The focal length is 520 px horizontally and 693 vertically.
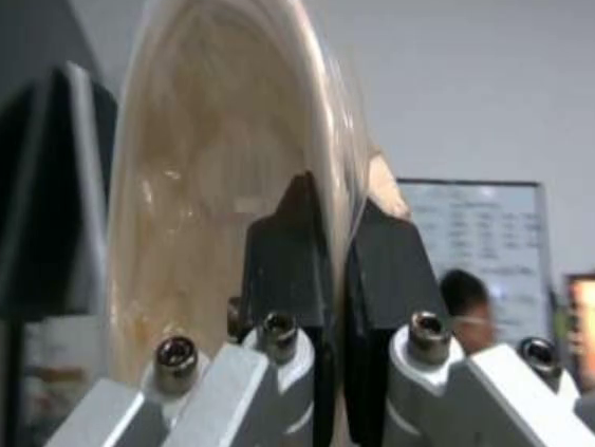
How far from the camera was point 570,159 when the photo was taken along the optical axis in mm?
2810

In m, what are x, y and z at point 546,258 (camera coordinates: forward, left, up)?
(2.740, -1.298, -0.137)

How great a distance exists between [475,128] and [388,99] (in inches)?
18.99

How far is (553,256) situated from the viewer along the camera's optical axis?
2766 millimetres

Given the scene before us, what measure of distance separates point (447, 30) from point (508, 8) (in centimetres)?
37.2

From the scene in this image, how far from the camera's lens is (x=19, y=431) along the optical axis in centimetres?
124.9

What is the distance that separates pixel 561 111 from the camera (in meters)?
2.82

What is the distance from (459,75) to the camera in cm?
277.0

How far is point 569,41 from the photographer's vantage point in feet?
9.39

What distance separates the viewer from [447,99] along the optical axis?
2.75m

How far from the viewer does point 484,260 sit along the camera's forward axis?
2.69m

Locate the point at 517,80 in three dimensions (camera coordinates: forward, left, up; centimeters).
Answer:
(280.7, -118.9, 58.1)

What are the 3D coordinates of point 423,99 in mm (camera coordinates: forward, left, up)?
(2735, -661, 491)

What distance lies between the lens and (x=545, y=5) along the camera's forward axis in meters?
2.86
